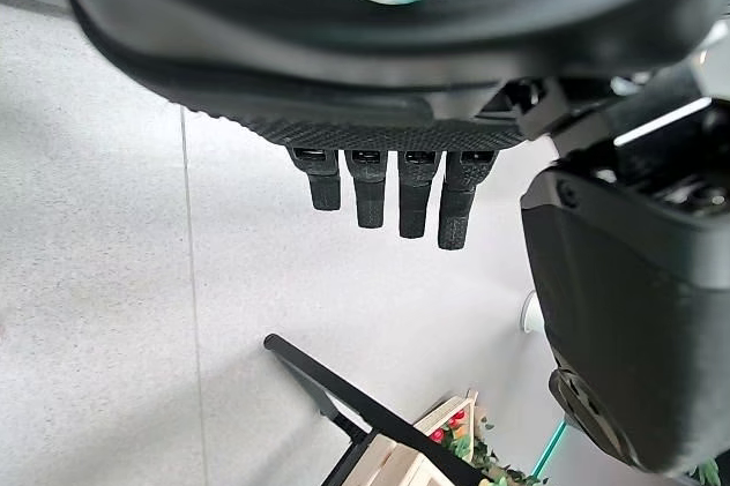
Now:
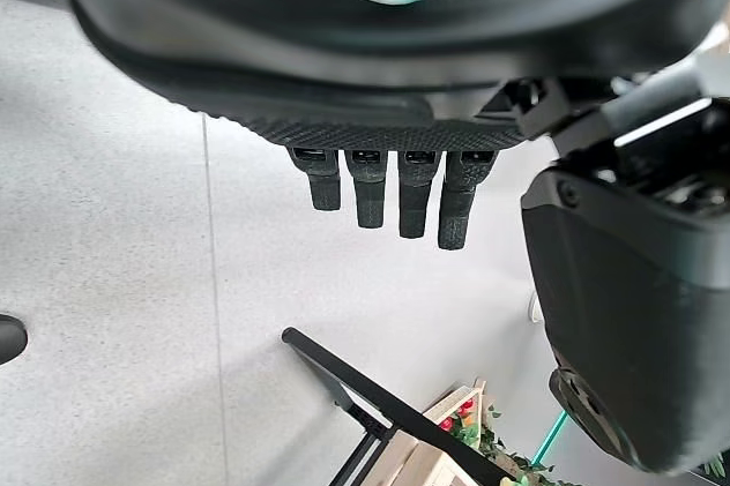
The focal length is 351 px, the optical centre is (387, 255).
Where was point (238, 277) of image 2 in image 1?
[218, 281]
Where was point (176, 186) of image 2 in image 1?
[154, 188]
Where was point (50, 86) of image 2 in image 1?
[27, 87]
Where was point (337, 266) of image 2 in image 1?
[322, 271]
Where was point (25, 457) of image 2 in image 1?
out of view
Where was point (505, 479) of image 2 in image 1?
[483, 481]
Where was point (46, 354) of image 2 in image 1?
[18, 357]
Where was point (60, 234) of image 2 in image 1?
[34, 235]
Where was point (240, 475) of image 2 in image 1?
out of view
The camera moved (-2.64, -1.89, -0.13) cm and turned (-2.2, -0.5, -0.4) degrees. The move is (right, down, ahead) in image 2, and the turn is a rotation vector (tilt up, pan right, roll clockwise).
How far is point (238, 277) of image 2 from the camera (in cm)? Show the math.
Same point in image 1: (218, 281)
Lens distortion: small
With the camera's turn undone = (218, 281) rotated by (2.2, 0.5, 0.4) degrees = (222, 266)
Shift in x = 222 − 238 = -16 px
Pixels from centre = 222 − 387 = -165 px
Depth = (focal length × move right − pixels from centre × move ahead) / shift = (351 × (-2.64) − (-165) × (-0.13)) / (-16) = (-926.64 − 21.45) / (-16) = -948.09 / (-16) = 59.3 cm
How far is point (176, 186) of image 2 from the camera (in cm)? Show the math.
Same point in image 1: (154, 188)
Lens distortion: small
With the camera's turn undone = (154, 188) rotated by (2.2, 0.5, 0.4) degrees = (157, 173)
Shift in x = 157 − 176 = -19 px
Pixels from centre = 157 − 387 = -230 px
Depth = (focal length × move right − pixels from centre × move ahead) / shift = (351 × (-2.64) − (-230) × (-0.13)) / (-19) = (-926.64 − 29.9) / (-19) = -956.54 / (-19) = 50.3 cm
